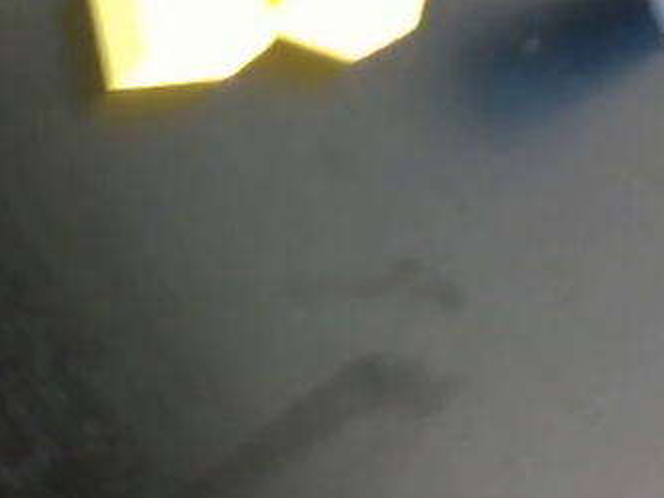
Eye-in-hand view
The z-distance from the camera to point column 87, row 83 is 13.0 in.
The z-distance from the camera to point column 587, row 443 is 15.5 in.
The distance between the lens and point column 225, row 269 is 13.5 in.
The distance between the camera and point column 579, row 13 comes out to 16.1 in.
Along the camera's viewing axis, point column 109, row 403 is 12.7 in out.
Between point column 435, row 43 and point column 587, row 443, the distance is 5.4 in.
The z-distance from the camera to point column 435, row 43 is 14.9 in.
Point column 419, row 469 sits 14.3 in from the camera.
